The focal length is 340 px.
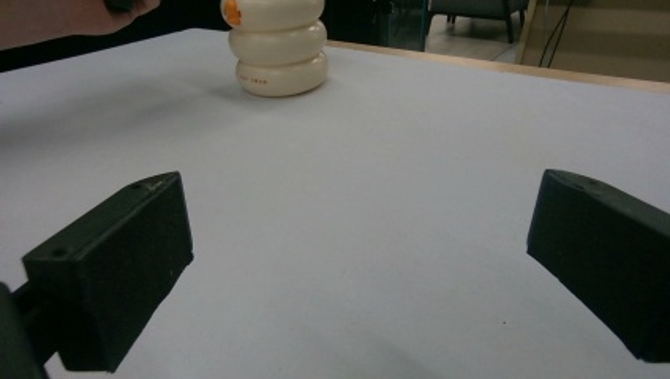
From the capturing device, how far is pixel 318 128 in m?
0.30

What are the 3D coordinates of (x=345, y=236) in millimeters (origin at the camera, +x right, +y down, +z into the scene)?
(7, 25, 192)

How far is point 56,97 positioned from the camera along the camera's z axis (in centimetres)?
41.2

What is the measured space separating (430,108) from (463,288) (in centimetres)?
20.4

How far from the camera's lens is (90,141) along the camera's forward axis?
30.9 cm

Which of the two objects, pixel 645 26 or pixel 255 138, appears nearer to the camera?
pixel 255 138

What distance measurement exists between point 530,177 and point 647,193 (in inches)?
2.46

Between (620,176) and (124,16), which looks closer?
(620,176)

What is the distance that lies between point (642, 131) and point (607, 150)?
0.154ft

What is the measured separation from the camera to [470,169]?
236 mm

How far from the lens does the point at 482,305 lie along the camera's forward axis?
0.15 metres

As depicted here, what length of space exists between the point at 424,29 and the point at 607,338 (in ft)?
7.15

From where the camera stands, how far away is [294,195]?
0.739ft

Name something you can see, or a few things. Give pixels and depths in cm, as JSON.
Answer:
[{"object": "pot", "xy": [277, 48], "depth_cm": 32.8}]

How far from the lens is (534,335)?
0.454 feet

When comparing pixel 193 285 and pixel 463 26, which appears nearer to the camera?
pixel 193 285

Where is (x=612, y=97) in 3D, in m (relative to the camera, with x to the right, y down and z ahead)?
(0.256, -0.086, 0.313)

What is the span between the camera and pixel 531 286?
6.19 inches
